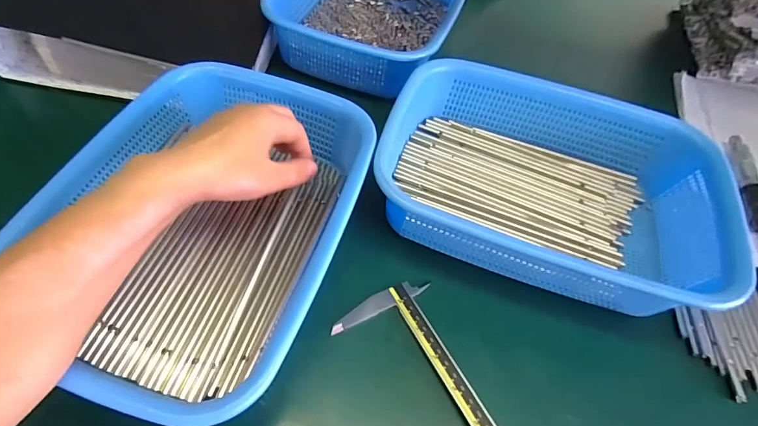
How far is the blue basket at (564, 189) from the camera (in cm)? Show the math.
Endpoints: (376, 143), (753, 254)
Actual size: about 36.5 cm
Apparent size = sqrt((753 - 376)^2 + (254 - 143)^2) = 393 px
Focal length: about 410 px
Depth = focal length * actual size / apparent size = 410 * 36.5 / 393 = 38.1 cm
